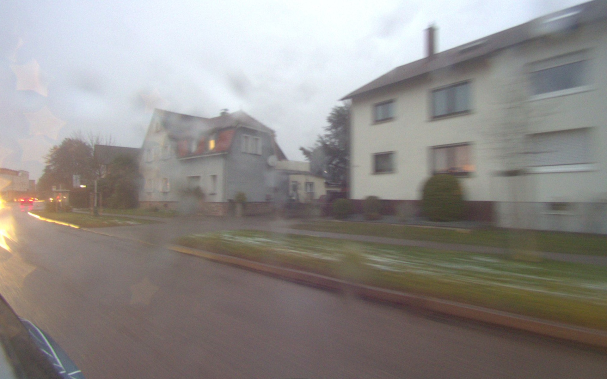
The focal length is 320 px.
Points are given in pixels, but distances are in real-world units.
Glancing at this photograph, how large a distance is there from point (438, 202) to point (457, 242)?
288cm

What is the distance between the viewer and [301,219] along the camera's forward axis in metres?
20.0

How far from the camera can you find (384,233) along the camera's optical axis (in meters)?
12.1

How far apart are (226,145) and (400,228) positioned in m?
14.9

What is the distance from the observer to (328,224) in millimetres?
14905

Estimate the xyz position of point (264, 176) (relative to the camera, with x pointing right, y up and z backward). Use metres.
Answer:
(-2.81, 0.98, -25.97)

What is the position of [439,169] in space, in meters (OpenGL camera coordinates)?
(5.85, 0.77, -13.11)

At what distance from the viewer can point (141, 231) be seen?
14.1 m

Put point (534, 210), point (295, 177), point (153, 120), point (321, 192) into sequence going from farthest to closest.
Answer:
point (321, 192) > point (295, 177) > point (153, 120) > point (534, 210)

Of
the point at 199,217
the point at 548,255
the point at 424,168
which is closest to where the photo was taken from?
the point at 548,255

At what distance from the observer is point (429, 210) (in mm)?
13104

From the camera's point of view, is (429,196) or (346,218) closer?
(429,196)

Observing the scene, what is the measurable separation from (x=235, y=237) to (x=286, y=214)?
989cm

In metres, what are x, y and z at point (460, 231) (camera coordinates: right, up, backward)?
(5.74, -1.50, -11.21)

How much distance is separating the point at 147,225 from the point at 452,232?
15006mm

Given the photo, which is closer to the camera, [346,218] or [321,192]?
[346,218]

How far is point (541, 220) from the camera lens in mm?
11918

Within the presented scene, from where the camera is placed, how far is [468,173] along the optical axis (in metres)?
14.1

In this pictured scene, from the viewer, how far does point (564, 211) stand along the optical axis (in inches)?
456

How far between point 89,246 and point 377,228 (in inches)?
407

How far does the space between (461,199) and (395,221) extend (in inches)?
108

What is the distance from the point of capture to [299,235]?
36.7 ft

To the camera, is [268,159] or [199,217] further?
[268,159]
